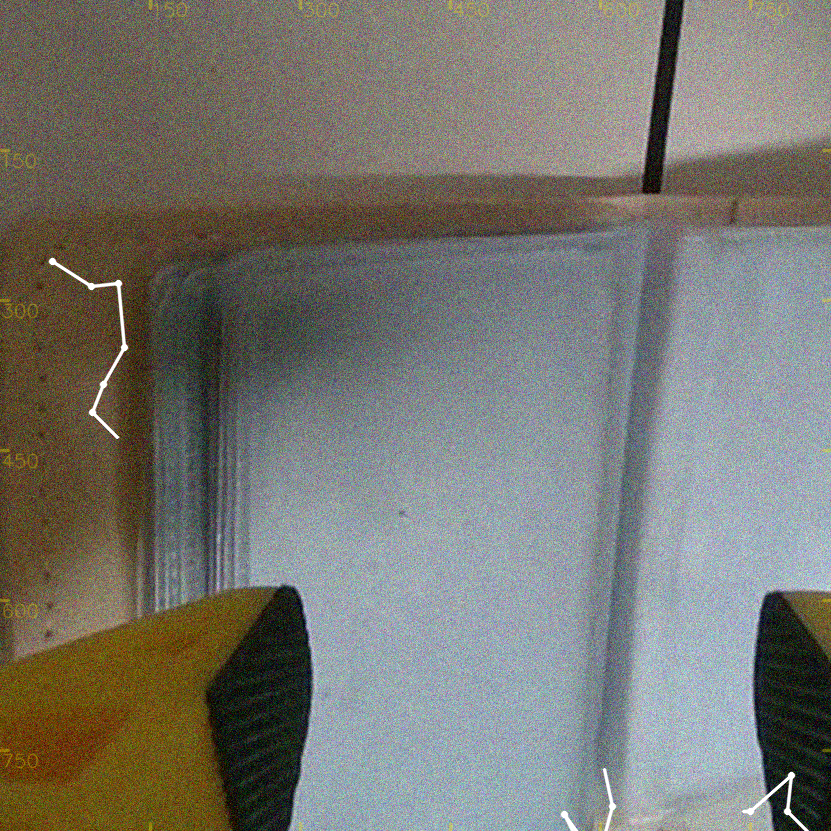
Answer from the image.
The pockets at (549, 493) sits 40 mm from the gripper's fingertips.
